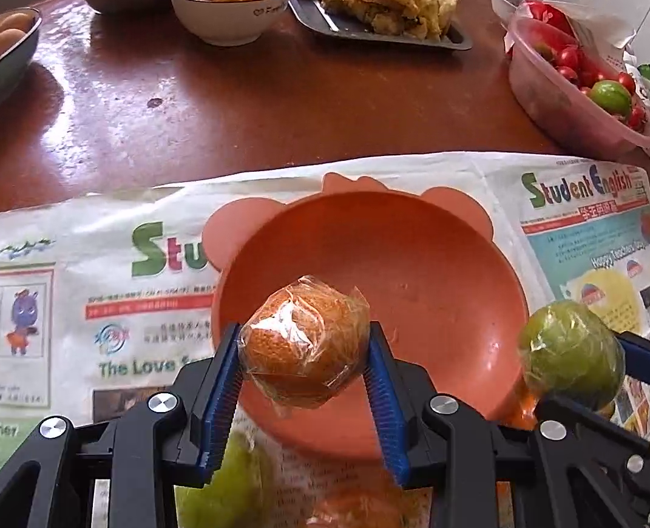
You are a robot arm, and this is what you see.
the wrapped orange at (301, 342) z-depth	10.0 cm
point (290, 249) z-depth	18.6 cm
point (86, 44) z-depth	27.9 cm
point (376, 448) z-depth	14.1 cm
point (93, 73) z-depth	25.6 cm
